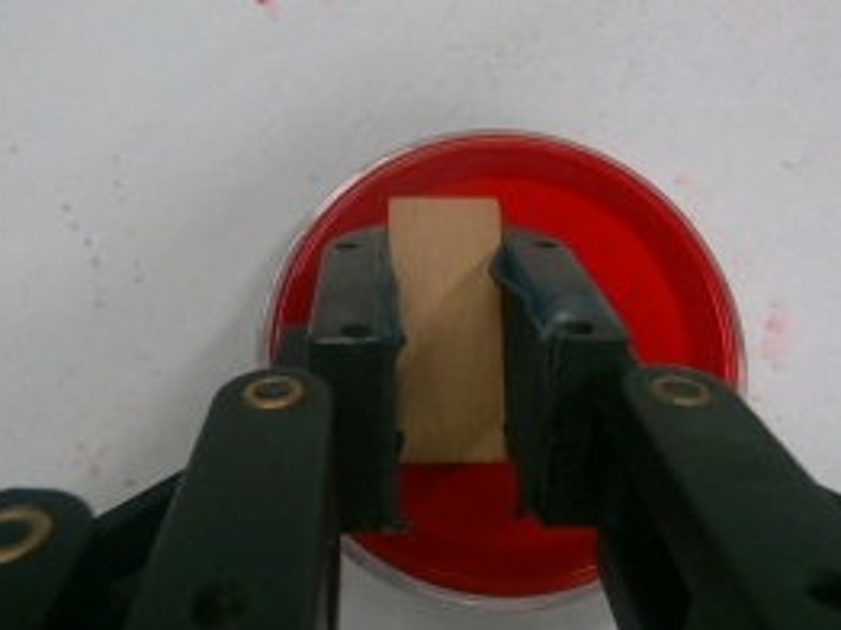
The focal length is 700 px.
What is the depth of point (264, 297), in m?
0.13
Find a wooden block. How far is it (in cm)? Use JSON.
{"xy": [444, 229], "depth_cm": 10.4}
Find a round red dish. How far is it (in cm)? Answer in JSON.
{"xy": [476, 551], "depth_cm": 10.8}
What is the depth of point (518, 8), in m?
0.14
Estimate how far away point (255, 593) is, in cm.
5.3
